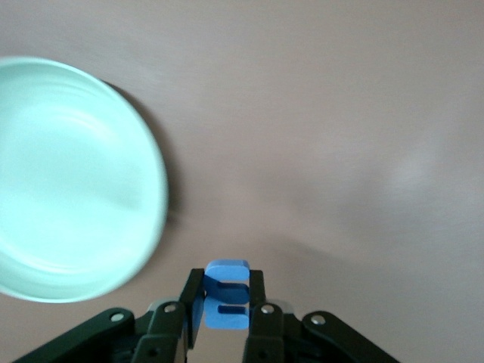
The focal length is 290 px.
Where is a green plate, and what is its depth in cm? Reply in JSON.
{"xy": [85, 194], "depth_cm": 25.5}
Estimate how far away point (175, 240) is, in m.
0.266
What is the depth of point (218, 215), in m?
0.261
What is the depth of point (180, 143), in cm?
25.1
